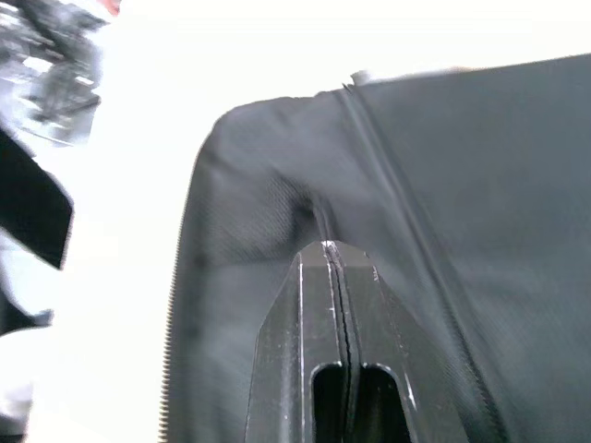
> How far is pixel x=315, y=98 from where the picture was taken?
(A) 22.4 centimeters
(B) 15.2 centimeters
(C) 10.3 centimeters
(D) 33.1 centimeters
(A) 22.4 centimeters
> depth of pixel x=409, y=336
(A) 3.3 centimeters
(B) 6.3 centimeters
(B) 6.3 centimeters
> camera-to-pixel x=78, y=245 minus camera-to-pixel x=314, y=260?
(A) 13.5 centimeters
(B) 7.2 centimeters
(A) 13.5 centimeters
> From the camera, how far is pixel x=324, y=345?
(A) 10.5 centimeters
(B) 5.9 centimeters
(B) 5.9 centimeters
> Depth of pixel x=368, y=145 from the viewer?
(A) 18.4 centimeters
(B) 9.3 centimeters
(A) 18.4 centimeters
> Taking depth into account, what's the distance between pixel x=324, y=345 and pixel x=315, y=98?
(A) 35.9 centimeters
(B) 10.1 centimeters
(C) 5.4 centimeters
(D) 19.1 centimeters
(D) 19.1 centimeters
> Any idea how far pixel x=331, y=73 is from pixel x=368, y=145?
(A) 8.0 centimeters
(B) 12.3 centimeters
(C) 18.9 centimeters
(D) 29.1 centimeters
(B) 12.3 centimeters
